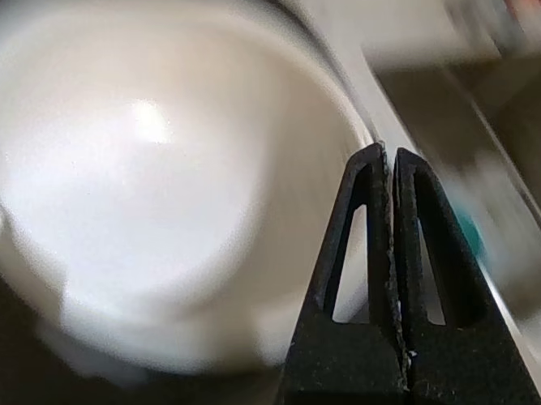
Please tell me whether the point at x=360, y=57 or the point at x=170, y=147 is farther from the camera. Reply in plain English. Between the point at x=360, y=57 and the point at x=170, y=147, the greater distance from the camera belongs to the point at x=360, y=57.
In this photo, does the point at x=296, y=167 lie less than 60 centimetres from the point the shot was taken from? (Y/N) Y
How far is the point at x=296, y=167 located from the point at x=86, y=172? Round it. Reply in plain English. From the point at x=296, y=167 to the point at x=86, y=172 it is 15 centimetres.
How far apart, point to point, are the point at x=286, y=95 and the point at x=170, y=147? Round it. Reply in plain English. Straight-line distance, the point at x=286, y=95 to the point at x=170, y=147: 10 centimetres.
